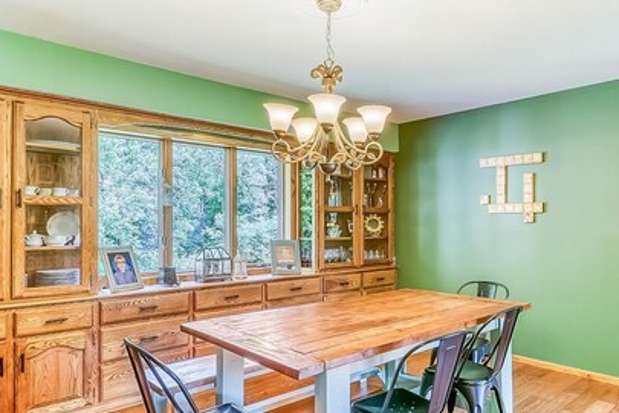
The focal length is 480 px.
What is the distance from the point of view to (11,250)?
3.13 m

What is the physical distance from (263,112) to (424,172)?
186 cm

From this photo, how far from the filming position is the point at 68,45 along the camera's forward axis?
3.30m

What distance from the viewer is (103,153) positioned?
3699mm

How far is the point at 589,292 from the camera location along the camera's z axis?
11.9 feet

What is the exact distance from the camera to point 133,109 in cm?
358

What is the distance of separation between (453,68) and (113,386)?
3.19m

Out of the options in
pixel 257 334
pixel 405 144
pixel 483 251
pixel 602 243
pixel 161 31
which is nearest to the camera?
pixel 257 334

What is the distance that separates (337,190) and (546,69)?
227cm

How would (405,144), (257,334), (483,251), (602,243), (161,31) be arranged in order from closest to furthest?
(257,334), (161,31), (602,243), (483,251), (405,144)

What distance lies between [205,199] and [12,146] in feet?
4.60

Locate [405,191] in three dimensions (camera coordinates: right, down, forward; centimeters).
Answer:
(109, -16, 526)

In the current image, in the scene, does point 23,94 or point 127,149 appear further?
point 127,149

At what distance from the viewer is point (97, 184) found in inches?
136

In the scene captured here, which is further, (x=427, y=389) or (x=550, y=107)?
(x=550, y=107)

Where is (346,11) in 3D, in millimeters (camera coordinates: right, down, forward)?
(203, -1018, 2530)

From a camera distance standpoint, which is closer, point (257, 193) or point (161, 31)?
point (161, 31)

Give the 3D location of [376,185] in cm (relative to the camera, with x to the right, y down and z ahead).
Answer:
(75, -23, 523)

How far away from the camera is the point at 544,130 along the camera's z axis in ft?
13.0

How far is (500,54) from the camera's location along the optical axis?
3.06m

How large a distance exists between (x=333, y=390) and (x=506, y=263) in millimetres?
2914

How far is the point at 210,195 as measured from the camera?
166 inches

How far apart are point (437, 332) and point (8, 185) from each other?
8.67 feet
